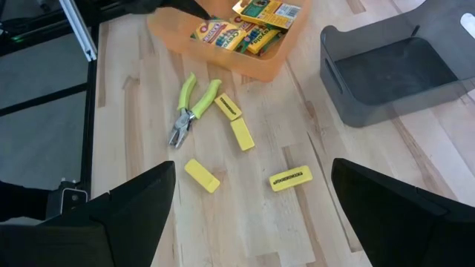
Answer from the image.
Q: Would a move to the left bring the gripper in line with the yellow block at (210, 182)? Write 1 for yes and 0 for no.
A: 1
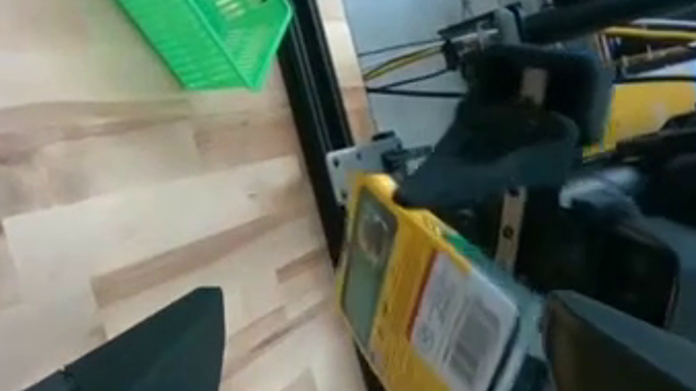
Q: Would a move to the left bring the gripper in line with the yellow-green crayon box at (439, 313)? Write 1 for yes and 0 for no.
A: 0
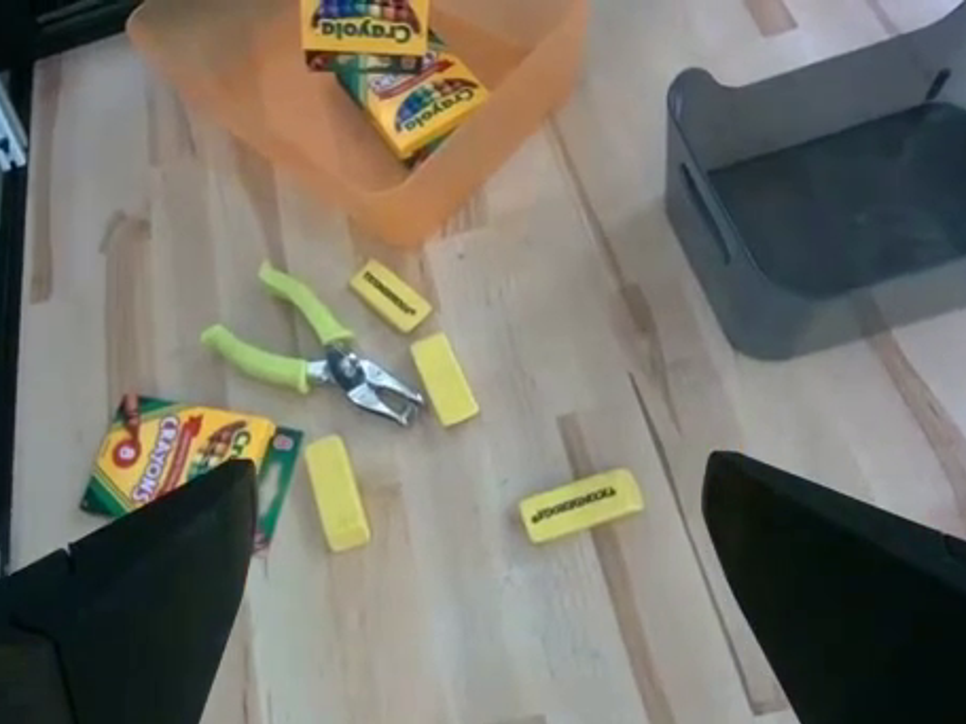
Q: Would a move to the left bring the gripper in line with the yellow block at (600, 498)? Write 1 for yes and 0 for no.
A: 0
